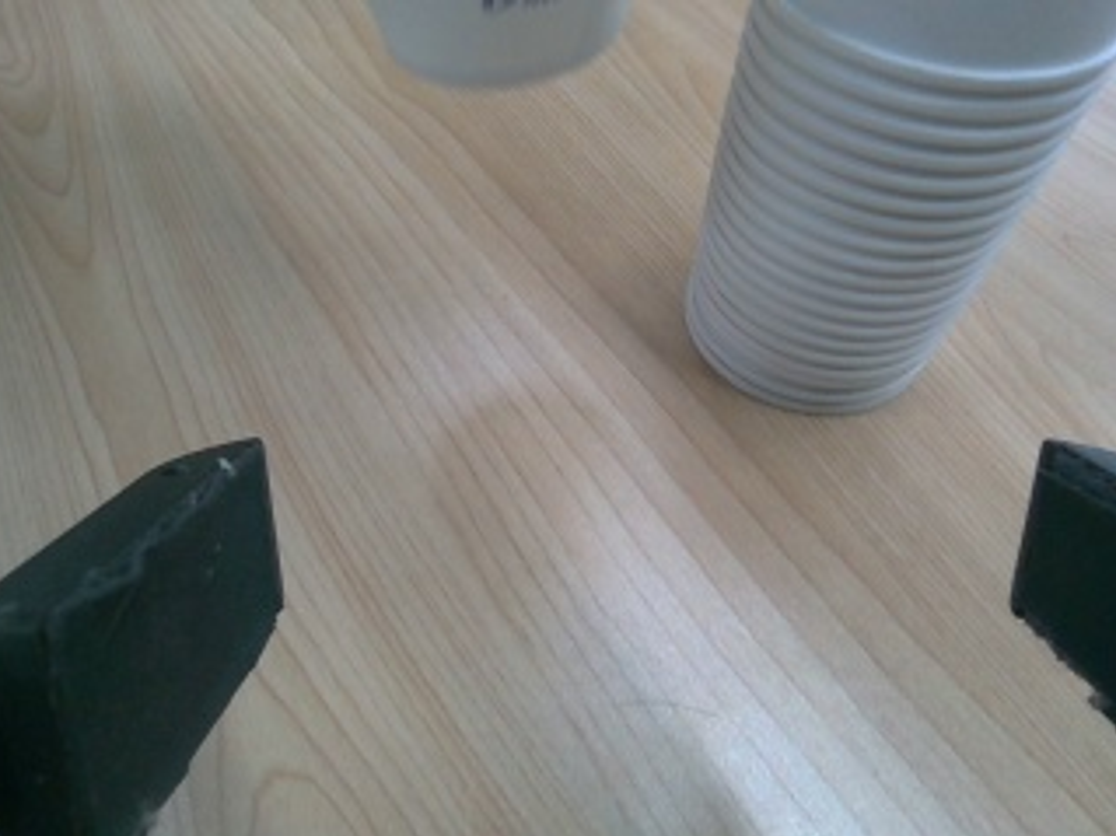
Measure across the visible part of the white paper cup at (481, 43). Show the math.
Physical size ~ 4.4 cm
Opposite edges: (386, 43), (606, 43)
Size in the image = 606 - 386 = 220 px
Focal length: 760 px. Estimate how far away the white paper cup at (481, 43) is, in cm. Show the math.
Depth = focal length * physical size / size in the image = 760 * 4.4 / 220 = 15.2 cm
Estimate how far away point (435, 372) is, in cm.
21.4
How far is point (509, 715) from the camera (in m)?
0.161
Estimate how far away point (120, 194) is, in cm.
25.6
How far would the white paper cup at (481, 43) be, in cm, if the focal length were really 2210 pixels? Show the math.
Depth = focal length * physical size / size in the image = 2210 * 4.4 / 220 = 44.2 cm
